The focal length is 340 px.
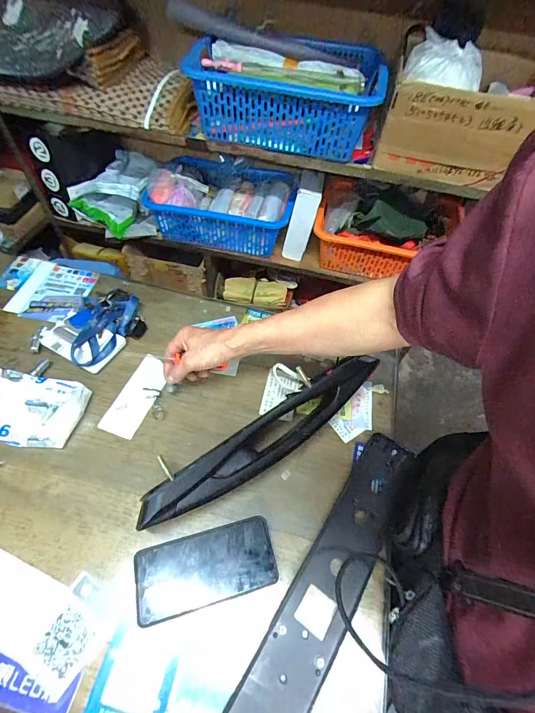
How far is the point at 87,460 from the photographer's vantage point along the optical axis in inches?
19.45

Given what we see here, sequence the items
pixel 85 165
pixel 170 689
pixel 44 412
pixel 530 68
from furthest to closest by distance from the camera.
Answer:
pixel 85 165 → pixel 530 68 → pixel 44 412 → pixel 170 689

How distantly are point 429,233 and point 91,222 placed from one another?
49.38 inches

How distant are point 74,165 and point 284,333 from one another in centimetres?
155.7

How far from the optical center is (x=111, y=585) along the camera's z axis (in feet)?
1.339

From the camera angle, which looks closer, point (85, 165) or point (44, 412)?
point (44, 412)

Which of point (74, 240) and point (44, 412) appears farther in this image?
point (74, 240)

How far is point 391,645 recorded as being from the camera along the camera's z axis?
37.7 cm

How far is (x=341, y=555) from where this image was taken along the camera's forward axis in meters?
0.431

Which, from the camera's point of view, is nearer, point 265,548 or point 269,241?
point 265,548

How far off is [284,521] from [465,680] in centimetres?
23.8

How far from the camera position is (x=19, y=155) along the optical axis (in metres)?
1.185

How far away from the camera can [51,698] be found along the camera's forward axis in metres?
0.355

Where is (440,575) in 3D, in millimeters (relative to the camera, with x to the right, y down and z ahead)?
(185, 234, 365)

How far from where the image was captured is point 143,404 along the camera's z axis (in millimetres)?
538

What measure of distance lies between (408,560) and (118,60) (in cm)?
143.8

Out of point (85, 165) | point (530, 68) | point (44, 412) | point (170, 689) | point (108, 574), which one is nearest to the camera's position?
point (170, 689)

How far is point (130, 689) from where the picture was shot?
1.179 ft

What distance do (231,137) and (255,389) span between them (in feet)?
2.534

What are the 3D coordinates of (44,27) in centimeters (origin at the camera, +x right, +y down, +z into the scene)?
(-69.2, -102.0, 105.8)

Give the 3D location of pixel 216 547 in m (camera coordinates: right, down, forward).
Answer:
(-0.062, 0.234, 0.418)

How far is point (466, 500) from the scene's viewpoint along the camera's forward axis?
0.332 m

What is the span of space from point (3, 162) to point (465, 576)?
1.671 meters
